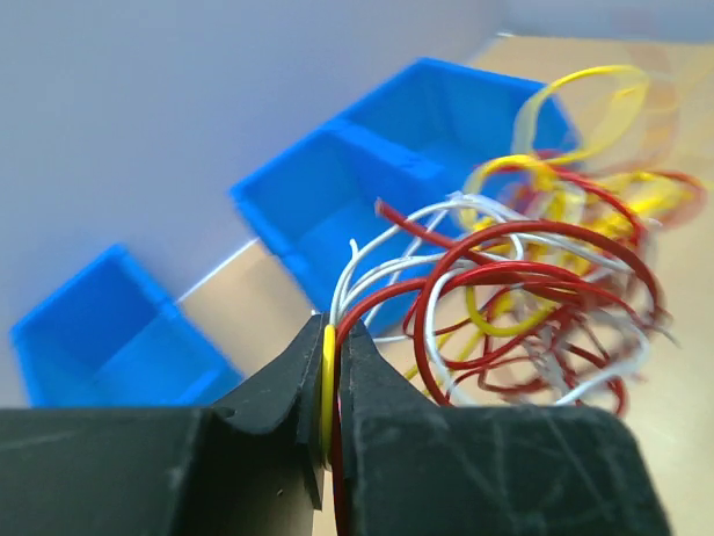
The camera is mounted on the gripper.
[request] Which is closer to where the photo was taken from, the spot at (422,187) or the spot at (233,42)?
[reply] spot at (422,187)
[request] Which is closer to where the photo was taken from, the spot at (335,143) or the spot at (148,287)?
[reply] spot at (148,287)
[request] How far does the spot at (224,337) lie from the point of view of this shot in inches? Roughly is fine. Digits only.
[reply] 21
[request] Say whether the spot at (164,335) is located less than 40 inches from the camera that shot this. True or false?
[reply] true
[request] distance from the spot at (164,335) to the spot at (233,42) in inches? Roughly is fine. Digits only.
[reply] 14
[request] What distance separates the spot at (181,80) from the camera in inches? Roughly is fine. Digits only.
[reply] 20
